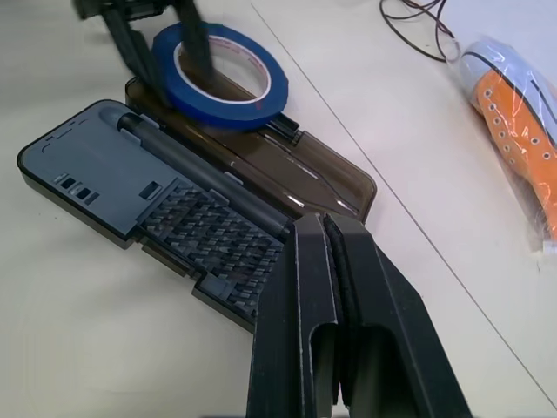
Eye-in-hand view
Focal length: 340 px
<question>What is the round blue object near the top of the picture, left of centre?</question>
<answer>A roll of tape</answer>
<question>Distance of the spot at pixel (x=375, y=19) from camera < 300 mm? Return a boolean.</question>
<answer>False</answer>
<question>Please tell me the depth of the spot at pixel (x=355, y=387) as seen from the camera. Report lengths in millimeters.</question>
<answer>63 mm</answer>
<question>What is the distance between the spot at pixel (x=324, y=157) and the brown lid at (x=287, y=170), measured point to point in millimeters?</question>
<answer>43 mm</answer>
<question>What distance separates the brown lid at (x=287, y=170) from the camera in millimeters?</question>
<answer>281 mm</answer>
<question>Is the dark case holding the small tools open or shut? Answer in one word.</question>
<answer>Open</answer>
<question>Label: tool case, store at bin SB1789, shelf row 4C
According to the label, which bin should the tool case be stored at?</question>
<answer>Bin SB1789</answer>
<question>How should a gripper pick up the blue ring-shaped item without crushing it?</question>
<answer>Grip its rim gently</answer>
